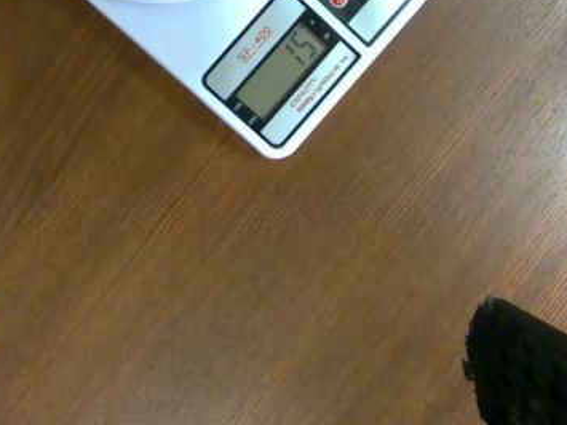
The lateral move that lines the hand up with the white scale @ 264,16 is 1.5 cm right.
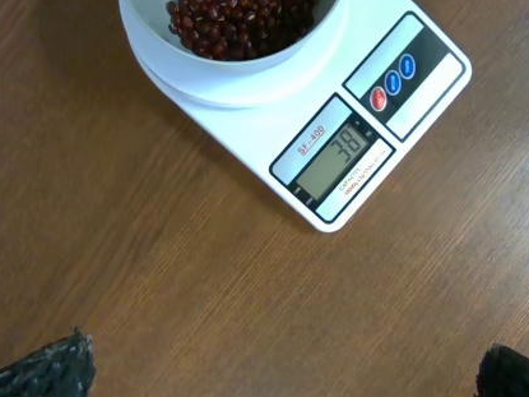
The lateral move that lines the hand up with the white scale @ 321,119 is 1.9 cm right.
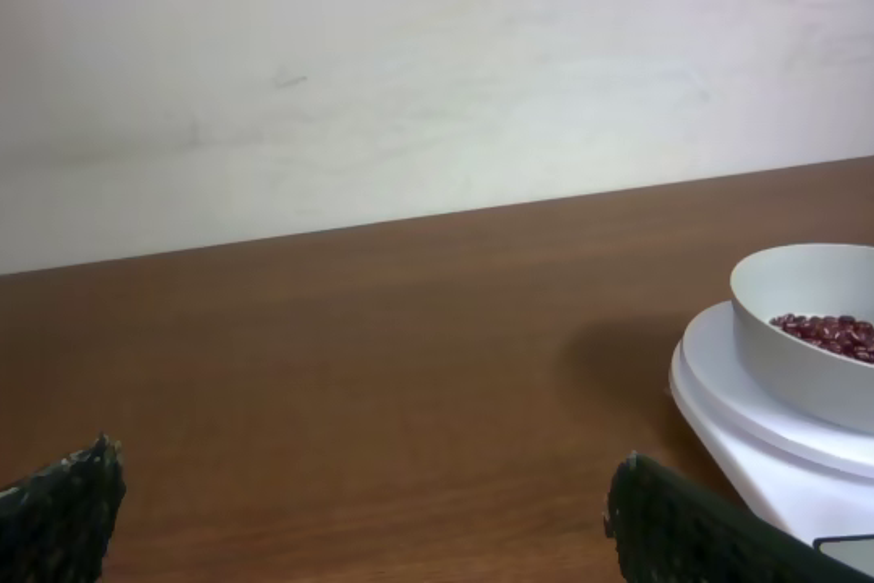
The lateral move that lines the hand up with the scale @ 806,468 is 20.7 cm right.
